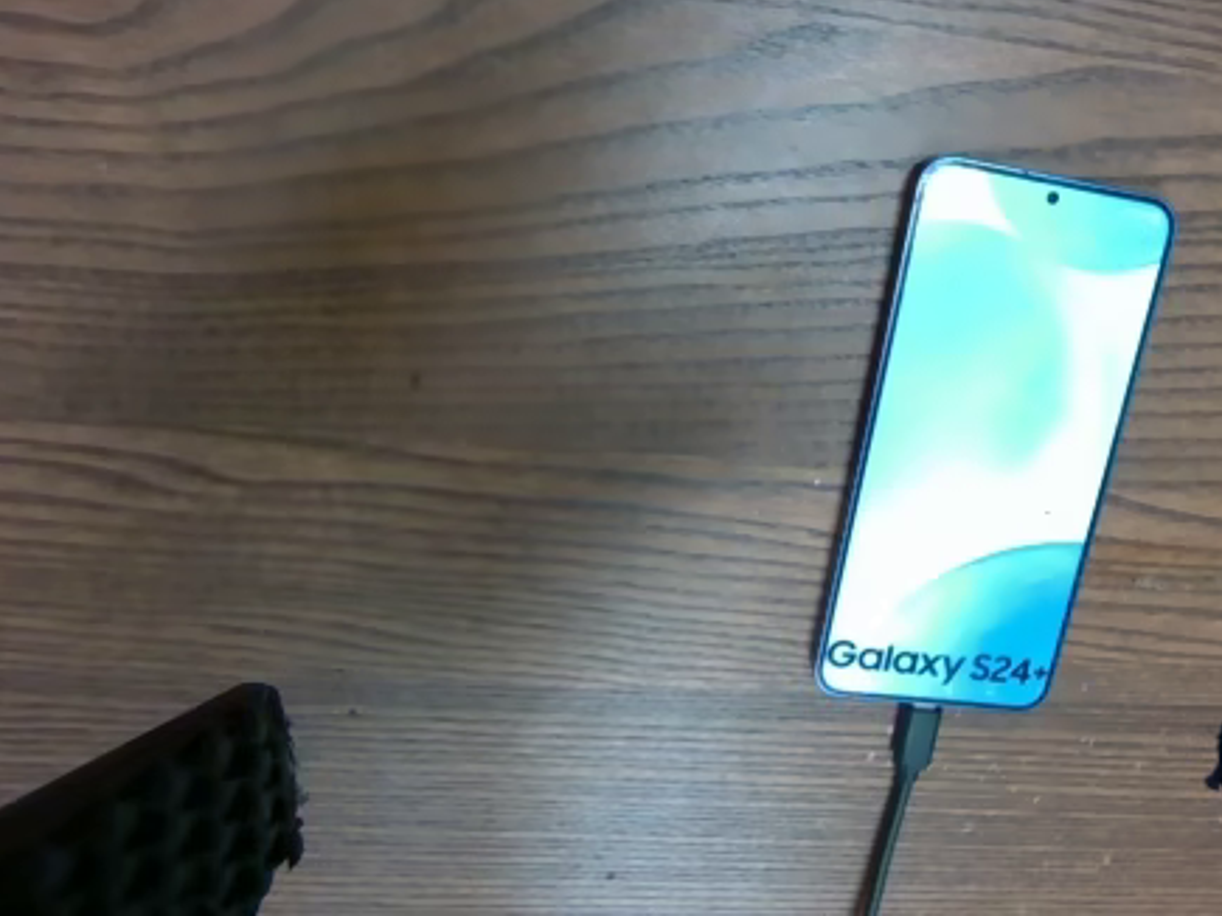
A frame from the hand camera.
Does the phone at (1032, 251) fit in 3 cm of space side to side? Answer yes or no.
no

I need the length of the phone at (1032, 251). Use cm. No need to be exact.
16 cm

